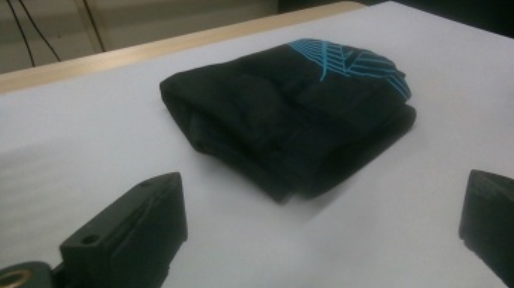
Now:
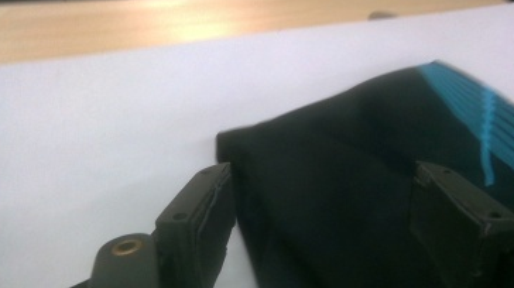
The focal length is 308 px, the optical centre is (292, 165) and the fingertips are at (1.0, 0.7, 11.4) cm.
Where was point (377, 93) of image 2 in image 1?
[257, 54]
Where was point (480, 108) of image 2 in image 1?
[321, 52]
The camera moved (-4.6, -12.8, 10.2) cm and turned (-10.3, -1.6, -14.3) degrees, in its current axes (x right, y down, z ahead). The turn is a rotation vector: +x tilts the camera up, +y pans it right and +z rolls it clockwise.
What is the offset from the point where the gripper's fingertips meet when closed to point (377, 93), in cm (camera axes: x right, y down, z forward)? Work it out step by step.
Same point in image 1: (257, 54)
Lens distortion: small
With the camera's turn undone = (257, 54) rotated by (10.3, 1.6, 14.3) degrees = (301, -18)
Disparity in y = -18 - 93 = -111 px
Pixels from centre = -18 - 165 = -183 px
Depth = (focal length · move down - pixels from centre · move ahead) / disparity = (308 · (-12.8) - (-183) · 10.2) / (-111) = (-3942.4 - (-1866.6)) / (-111) = -2075.8 / (-111) = 18.7 cm
Right of the camera = (x - centre x) · depth / focal length = (377 - 292) · 18.7 / 308 = 5.2 cm
Down from the camera = (y - centre y) · depth / focal length = (93 - 165) · 18.7 / 308 = -4.4 cm
Offset = (right, down, depth) - fingertips = (5.2, -4.4, 18.7) - (1.0, 0.7, 11.4) = (4.2, -5.1, 7.3) cm
Between the fingers? no
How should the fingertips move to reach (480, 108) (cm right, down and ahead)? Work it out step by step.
Same point in image 1: (321, 52)
Lens distortion: small
With the camera's turn undone = (321, 52) rotated by (10.3, 1.6, 14.3) degrees = (369, -3)
Disparity in x = 369 - 480 = -111 px
Pixels from centre = 369 - 292 = 77 px
Depth = (focal length · move right - pixels from centre · move ahead) / disparity = (308 · (-4.6) - 77 · 10.2) / (-111) = (-1416.8 - 785.4) / (-111) = -2202.2 / (-111) = 19.8 cm
Right of the camera = (x - centre x) · depth / focal length = (480 - 292) · 19.8 / 308 = 12.1 cm
Down from the camera = (y - centre y) · depth / focal length = (108 - 165) · 19.8 / 308 = -3.7 cm
Offset = (right, down, depth) - fingertips = (12.1, -3.7, 19.8) - (1.0, 0.7, 11.4) = (11.1, -4.4, 8.4) cm
Between the fingers? no
